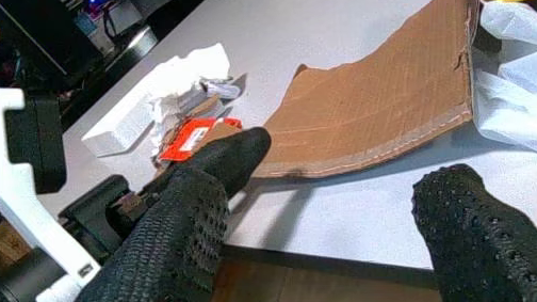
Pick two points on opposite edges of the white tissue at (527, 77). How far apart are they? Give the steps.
True size ~ 5.9 cm
Endpoints: (526, 6), (528, 148)
Size in pixels = sqrt((528 - 526)**2 + (148 - 6)**2) = 142 px
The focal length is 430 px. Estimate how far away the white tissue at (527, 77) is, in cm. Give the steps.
Distance from the camera = focal length * true size / size in pixels = 430 * 5.9 / 142 = 17.9 cm
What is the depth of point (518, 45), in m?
0.194
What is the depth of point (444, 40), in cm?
24.1
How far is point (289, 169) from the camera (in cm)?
27.6
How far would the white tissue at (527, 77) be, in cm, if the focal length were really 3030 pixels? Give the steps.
Distance from the camera = focal length * true size / size in pixels = 3030 * 5.9 / 142 = 125.9 cm
